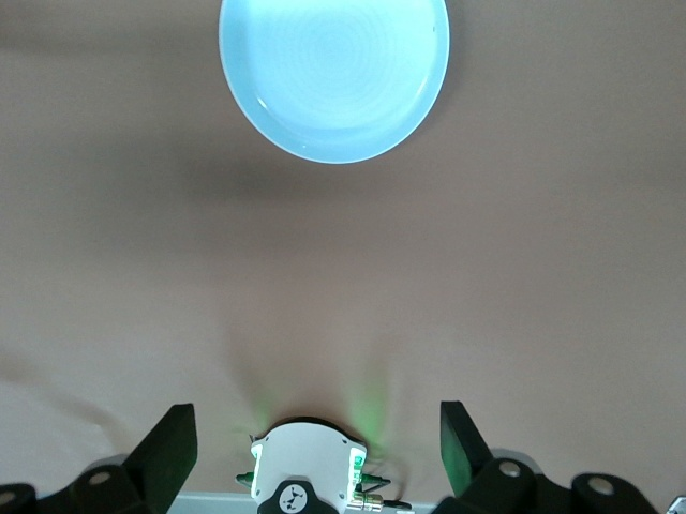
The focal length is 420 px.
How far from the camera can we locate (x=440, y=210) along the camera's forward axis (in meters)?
0.42

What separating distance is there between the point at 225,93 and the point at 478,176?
0.25 meters

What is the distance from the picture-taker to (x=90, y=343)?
0.57m

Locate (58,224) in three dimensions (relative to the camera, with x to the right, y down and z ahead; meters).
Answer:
(-0.323, -0.039, 0.462)

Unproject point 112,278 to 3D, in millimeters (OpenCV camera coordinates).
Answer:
(-285, 25, 502)

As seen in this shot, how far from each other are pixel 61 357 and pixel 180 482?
1.895 ft

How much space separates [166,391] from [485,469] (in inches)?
24.20

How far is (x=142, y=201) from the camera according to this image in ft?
1.44

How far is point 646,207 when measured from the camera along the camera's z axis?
0.41 metres

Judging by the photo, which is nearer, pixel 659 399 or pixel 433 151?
pixel 433 151

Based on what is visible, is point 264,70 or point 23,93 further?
point 23,93

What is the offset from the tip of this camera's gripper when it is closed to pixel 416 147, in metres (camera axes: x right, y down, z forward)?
(0.077, -0.164, 0.225)

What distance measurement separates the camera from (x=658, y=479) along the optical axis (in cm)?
66.6

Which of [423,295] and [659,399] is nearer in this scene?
[423,295]

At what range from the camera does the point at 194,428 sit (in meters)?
0.15

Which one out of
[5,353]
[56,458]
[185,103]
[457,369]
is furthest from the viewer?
[56,458]

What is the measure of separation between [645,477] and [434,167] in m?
0.65

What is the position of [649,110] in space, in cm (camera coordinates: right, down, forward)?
(26.3, -12.8, 35.6)

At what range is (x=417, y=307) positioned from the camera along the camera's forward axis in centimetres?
49.7

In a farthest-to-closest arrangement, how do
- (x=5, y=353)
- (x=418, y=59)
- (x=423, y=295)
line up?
1. (x=5, y=353)
2. (x=423, y=295)
3. (x=418, y=59)

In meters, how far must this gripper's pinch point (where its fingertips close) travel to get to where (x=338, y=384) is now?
0.44

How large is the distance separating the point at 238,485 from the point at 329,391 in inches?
13.31

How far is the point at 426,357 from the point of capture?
54.4 cm

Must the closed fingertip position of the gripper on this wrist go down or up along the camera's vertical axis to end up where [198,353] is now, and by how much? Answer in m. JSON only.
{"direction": "down", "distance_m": 0.071}

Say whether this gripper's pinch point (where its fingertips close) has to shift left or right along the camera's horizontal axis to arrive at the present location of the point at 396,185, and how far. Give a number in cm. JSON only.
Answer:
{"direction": "right", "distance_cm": 6.1}

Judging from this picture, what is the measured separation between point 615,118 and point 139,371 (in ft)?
2.13

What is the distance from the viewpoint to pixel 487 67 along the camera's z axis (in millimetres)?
346
